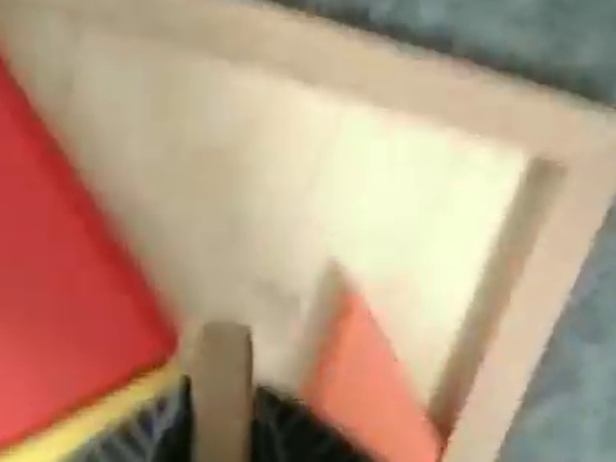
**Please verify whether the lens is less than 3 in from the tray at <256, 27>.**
no

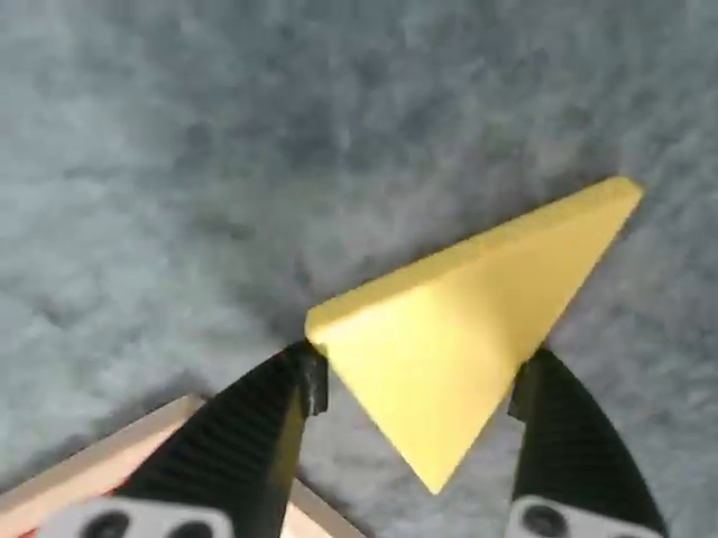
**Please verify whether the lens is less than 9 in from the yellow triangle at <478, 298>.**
yes

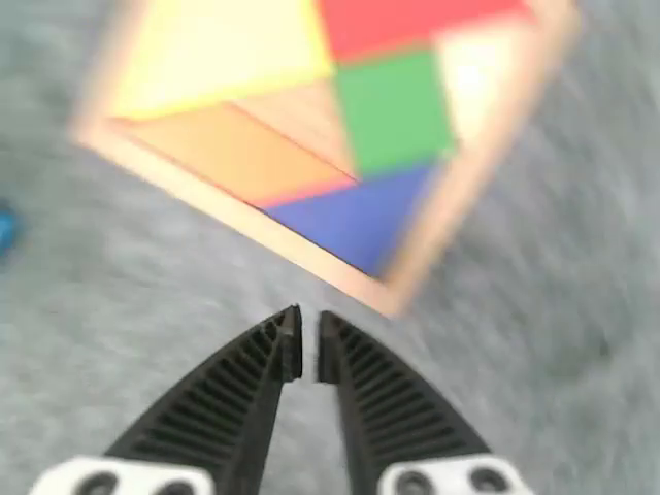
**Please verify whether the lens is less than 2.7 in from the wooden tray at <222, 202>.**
no

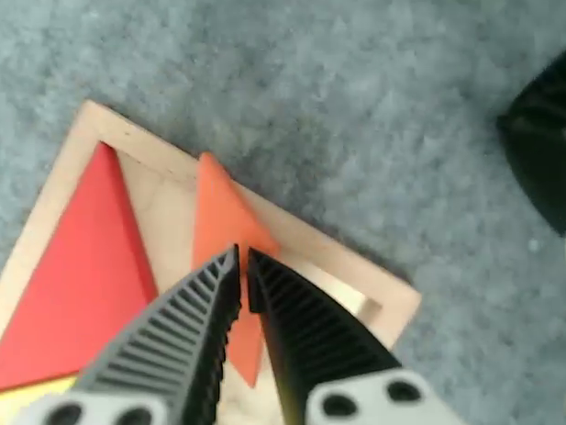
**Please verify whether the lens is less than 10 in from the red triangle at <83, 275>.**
yes

